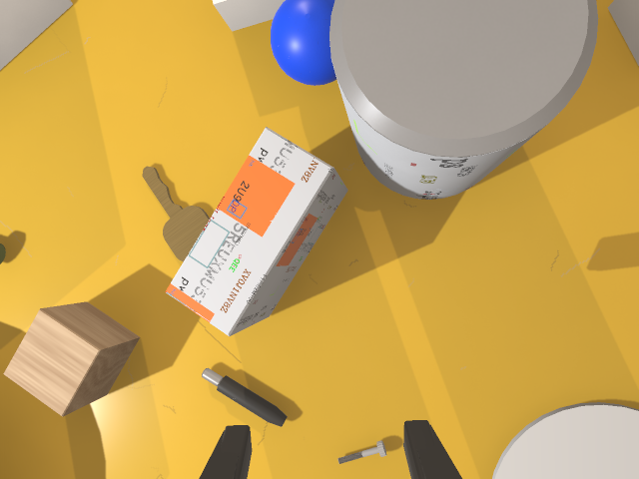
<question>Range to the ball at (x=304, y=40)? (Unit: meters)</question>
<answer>About 0.210m</answer>
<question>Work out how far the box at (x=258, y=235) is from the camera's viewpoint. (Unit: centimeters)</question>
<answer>About 18.5cm</answer>
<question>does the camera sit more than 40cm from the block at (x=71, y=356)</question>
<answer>No</answer>
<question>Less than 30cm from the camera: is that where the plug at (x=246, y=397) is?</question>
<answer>Yes</answer>
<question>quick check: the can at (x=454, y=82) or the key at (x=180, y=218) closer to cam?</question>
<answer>The can</answer>
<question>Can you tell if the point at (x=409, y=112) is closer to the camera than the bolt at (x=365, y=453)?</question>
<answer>Yes</answer>
